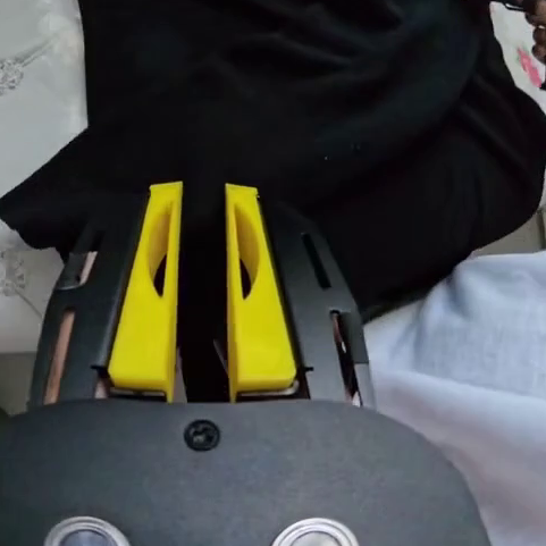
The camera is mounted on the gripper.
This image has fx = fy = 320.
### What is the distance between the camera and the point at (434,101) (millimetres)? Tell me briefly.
The point at (434,101) lies at roughly 268 mm from the camera.

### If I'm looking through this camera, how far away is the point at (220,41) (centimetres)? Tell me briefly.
Seen from the camera, the point at (220,41) lies at a depth of 21.6 cm.

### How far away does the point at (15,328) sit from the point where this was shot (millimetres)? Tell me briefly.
From the viewpoint of this photo, the point at (15,328) is 183 mm away.

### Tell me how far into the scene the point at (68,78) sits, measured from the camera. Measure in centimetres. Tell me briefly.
From where the picture was taken, the point at (68,78) is about 18.1 cm away.

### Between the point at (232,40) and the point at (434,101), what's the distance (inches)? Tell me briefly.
The distance from the point at (232,40) to the point at (434,101) is 8.1 in.

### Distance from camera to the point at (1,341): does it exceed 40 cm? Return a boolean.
false

